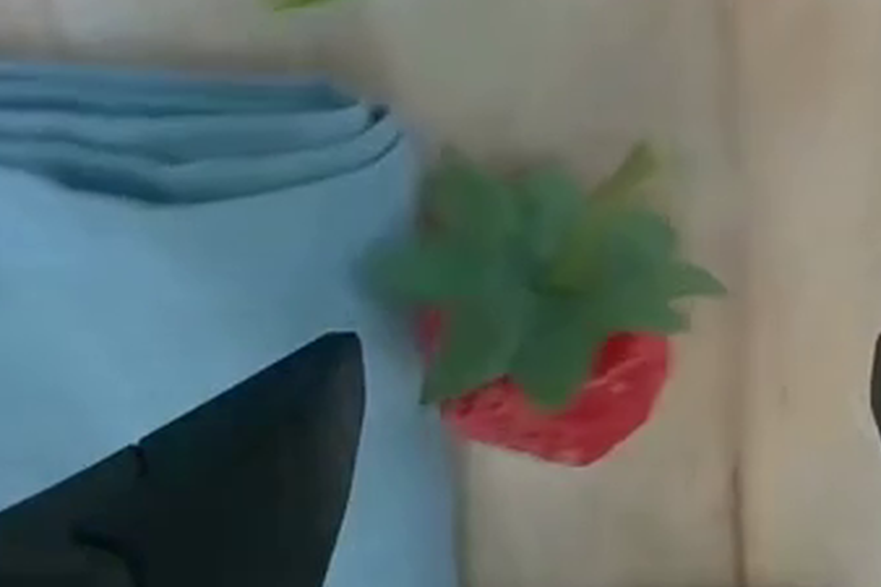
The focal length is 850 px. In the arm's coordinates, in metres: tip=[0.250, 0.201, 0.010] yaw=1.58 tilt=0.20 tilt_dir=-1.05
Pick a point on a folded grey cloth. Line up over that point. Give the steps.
Folded grey cloth: pixel (19, 280)
Going straight down, the gripper lands at: (645, 366)
Error right in the picture ≈ -0.080 m
Error up in the picture ≈ 0.011 m
Picture right, in the arm's axes = (cos(yaw), sin(yaw)) = (cos(1.58), sin(1.58)) = (-0.009, 1.000)
Picture up, in the arm's axes = (-sin(yaw), cos(yaw)) = (-1.000, -0.009)
Move = error right × picture right + error up × picture up = -0.080 × (-0.009, 1.000) + 0.011 × (-1.000, -0.009) = (-0.010, -0.080) m
Goal = tip + move = (0.250, 0.201) + (-0.010, -0.080) = (0.240, 0.121) m
Distance to move = √((-0.010)² + (-0.080)²) = 0.081 m
Already lined up (within 0.02 m)? 0.081 ≥ 0.02, so no
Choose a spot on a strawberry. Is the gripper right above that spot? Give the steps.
Strawberry: pixel (546, 345)
Going straight down, the gripper lands at: (645, 366)
Error right in the picture ≈ -0.012 m
Error up in the picture ≈ 0.007 m
Picture right, in the arm's axes = (cos(yaw), sin(yaw)) = (cos(1.58), sin(1.58)) = (-0.009, 1.000)
Picture up, in the arm's axes = (-sin(yaw), cos(yaw)) = (-1.000, -0.009)
Move = error right × picture right + error up × picture up = -0.012 × (-0.009, 1.000) + 0.007 × (-1.000, -0.009) = (-0.007, -0.012) m
Goal = tip + move = (0.250, 0.201) + (-0.007, -0.012) = (0.243, 0.189) m
Distance to move = √((-0.007)² + (-0.012)²) = 0.014 m
Lined up (within 0.02 m)? 0.014 < 0.02, so yes
